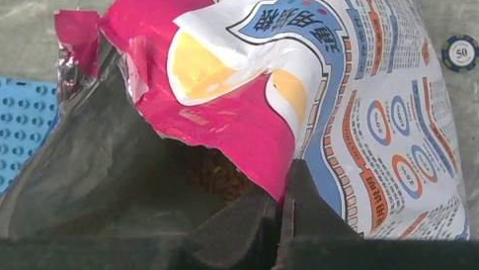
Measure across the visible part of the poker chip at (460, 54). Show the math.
True size: about 3.7 cm
Edge pixels: (460, 36), (460, 71)
Size in pixels = 71 - 36 = 35 px
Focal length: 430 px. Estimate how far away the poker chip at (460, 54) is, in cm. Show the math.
Depth = focal length * true size / size in pixels = 430 * 3.7 / 35 = 45.5 cm
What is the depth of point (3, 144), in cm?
42.8
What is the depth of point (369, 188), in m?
0.20
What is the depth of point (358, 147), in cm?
20.1
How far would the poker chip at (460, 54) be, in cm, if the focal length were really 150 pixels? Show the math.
Depth = focal length * true size / size in pixels = 150 * 3.7 / 35 = 15.9 cm
